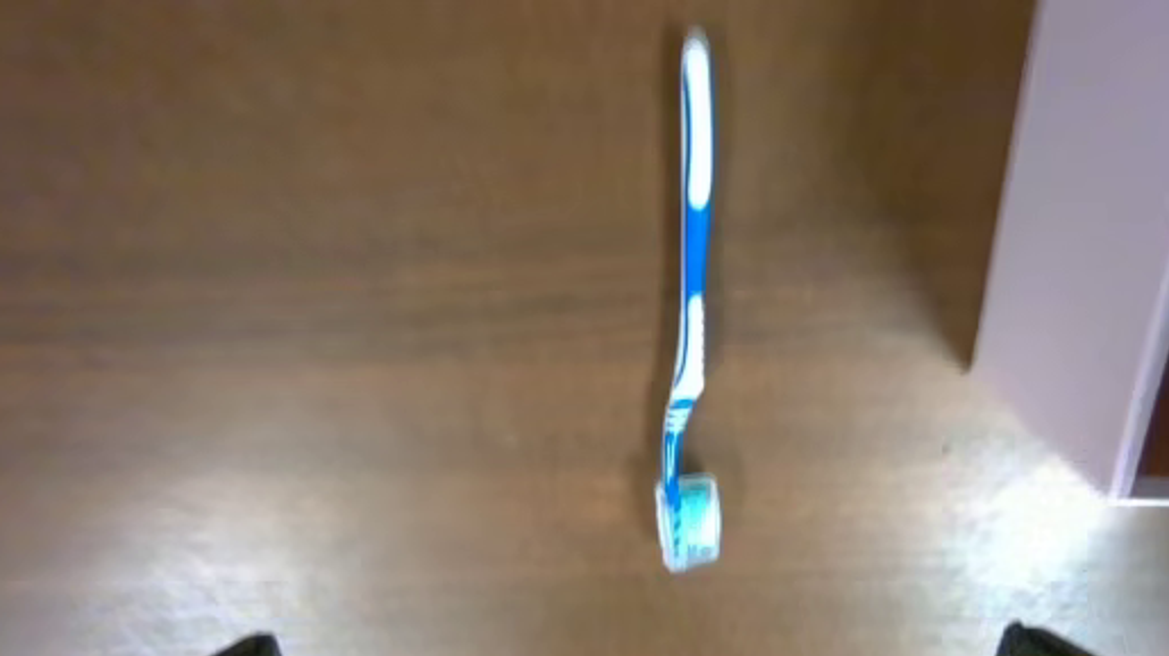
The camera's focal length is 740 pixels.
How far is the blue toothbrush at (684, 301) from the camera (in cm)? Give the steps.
Real size ≈ 18.2 cm
Edge pixels: (680, 67), (689, 568)
Apparent size = sqrt((689 - 680)^2 + (568 - 67)^2) = 501 px
Distance = focal length * real size / apparent size = 740 * 18.2 / 501 = 26.9 cm
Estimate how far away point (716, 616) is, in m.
0.324
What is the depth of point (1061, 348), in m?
0.213
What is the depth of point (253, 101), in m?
0.241
